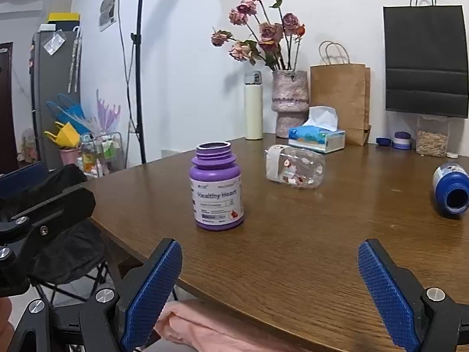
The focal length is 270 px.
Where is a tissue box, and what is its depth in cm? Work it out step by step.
Pixel: (314, 138)
Endpoints: (288, 135), (344, 143)
Span in pixels = √((344 − 288)² + (143 − 135)²) = 57 px
True span ≈ 16.2 cm
Distance from the camera = focal length × true span / span in pixels = 270 × 16.2 / 57 = 76.7 cm
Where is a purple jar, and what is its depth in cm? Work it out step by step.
Pixel: (215, 173)
Endpoints: (191, 187), (240, 184)
Span in pixels = √((240 − 191)² + (187 − 184)²) = 49 px
True span ≈ 5.8 cm
Distance from the camera = focal length × true span / span in pixels = 270 × 5.8 / 49 = 32.0 cm
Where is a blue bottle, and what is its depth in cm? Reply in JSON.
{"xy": [453, 189], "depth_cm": 29.8}
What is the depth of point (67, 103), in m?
2.027
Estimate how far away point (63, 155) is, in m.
2.018
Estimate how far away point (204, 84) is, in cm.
123.4
